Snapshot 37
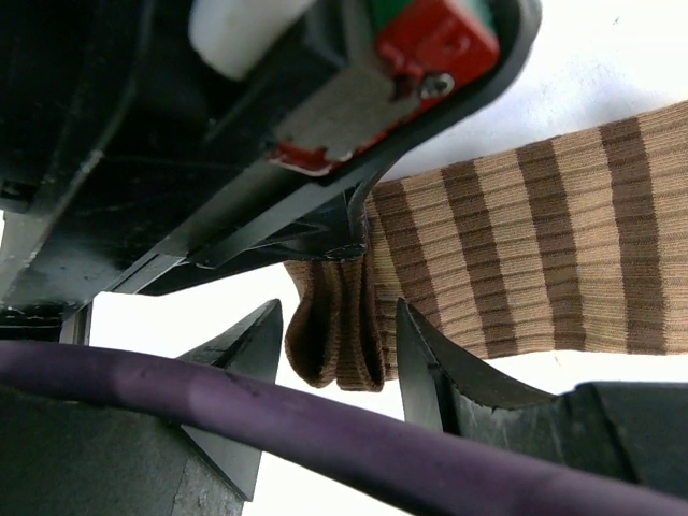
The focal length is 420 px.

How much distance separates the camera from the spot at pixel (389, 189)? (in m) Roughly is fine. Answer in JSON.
{"result_m": 0.15}
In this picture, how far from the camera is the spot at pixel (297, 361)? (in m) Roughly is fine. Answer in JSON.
{"result_m": 0.15}
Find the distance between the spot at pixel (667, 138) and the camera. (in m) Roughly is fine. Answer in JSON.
{"result_m": 0.13}
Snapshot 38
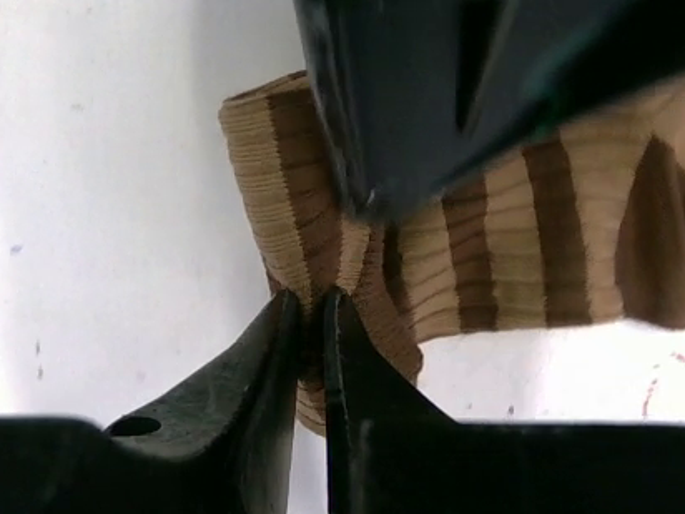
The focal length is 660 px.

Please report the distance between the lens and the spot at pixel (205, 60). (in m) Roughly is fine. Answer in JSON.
{"result_m": 0.16}
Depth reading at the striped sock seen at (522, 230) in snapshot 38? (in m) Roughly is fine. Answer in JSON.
{"result_m": 0.17}
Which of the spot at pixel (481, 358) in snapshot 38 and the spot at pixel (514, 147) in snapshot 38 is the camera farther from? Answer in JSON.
{"result": "spot at pixel (481, 358) in snapshot 38"}
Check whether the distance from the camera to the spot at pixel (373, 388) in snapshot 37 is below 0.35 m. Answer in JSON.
{"result": true}
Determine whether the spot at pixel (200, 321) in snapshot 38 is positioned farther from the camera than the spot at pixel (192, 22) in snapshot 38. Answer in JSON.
{"result": true}
